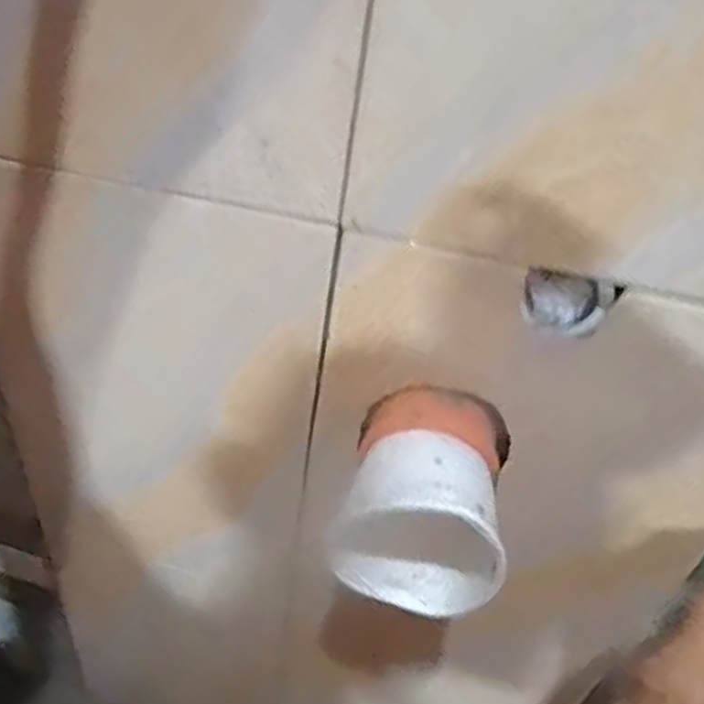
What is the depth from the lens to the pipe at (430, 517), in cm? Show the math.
Edges: (421, 384), (422, 618)
Physical size parallel to the image plane: about 10.7 cm
Size in pixels = sqrt((422 - 421)^2 + (618 - 384)^2) = 234 px
Focal length: about 700 px
Depth = focal length * physical size / size in pixels = 700 * 10.7 / 234 = 32.0 cm
